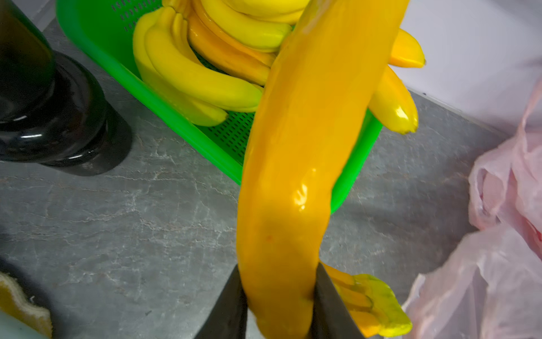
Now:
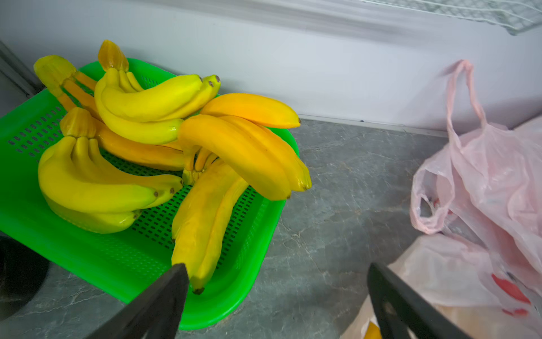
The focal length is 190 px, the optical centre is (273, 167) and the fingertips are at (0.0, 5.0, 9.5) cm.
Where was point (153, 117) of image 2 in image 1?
[269, 12]
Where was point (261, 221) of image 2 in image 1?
[356, 146]
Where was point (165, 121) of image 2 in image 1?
[273, 22]
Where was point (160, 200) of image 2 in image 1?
[255, 109]
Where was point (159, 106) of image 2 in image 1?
[287, 0]
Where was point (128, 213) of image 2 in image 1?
[222, 111]
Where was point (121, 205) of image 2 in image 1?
[227, 99]
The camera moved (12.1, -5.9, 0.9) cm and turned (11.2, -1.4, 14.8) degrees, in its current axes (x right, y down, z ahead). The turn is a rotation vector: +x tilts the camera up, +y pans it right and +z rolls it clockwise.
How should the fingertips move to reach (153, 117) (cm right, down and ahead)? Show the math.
In image 1: (269, 12)
Lens distortion: small
Corrected for the turn = (269, 12) rotated by (-11.2, 1.4, -14.8) degrees = (244, 70)
Disparity in x = 244 - 153 = 91 px
Pixels from centre = 244 - 273 = -29 px
Depth = (focal length * move right - pixels from centre * move ahead) / disparity = (190 * 12.1 - (-29) * 0.9) / 91 = (2299 - (-26.1)) / 91 = 2325.1 / 91 = 25.6 cm
Right of the camera ≈ -16.2 cm
Down from the camera ≈ -6.3 cm
From the fingertips = (right, down, depth) - fingertips = (-16.2, -6.3, 25.6) - (0.0, 5.0, 9.5) = (-16.2, -11.3, 16.1) cm
Would closing now pinch that exact spot? no
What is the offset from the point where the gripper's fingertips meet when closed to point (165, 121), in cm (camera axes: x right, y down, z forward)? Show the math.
In image 1: (273, 22)
Lens distortion: small
Corrected for the turn = (273, 22) rotated by (-11.2, 1.4, -14.8) degrees = (249, 77)
Disparity in x = 249 - 165 = 84 px
Pixels from centre = 249 - 273 = -24 px
Depth = (focal length * move right - pixels from centre * move ahead) / disparity = (190 * 12.1 - (-24) * 0.9) / 84 = (2299 - (-21.6)) / 84 = 2320.6 / 84 = 27.6 cm
Right of the camera ≈ -15.7 cm
Down from the camera ≈ -6.3 cm
From the fingertips = (right, down, depth) - fingertips = (-15.7, -6.3, 27.6) - (0.0, 5.0, 9.5) = (-15.7, -11.3, 18.1) cm
Would closing now pinch that exact spot? no
